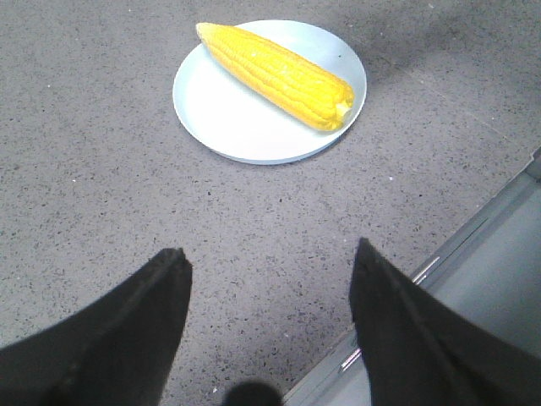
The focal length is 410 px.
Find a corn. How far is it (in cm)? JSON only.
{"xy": [275, 74], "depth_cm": 36.2}
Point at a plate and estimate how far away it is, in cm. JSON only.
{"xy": [223, 109], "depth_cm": 39.9}
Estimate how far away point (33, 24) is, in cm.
50.0
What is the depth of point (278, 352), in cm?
28.3
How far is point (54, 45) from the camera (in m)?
0.475
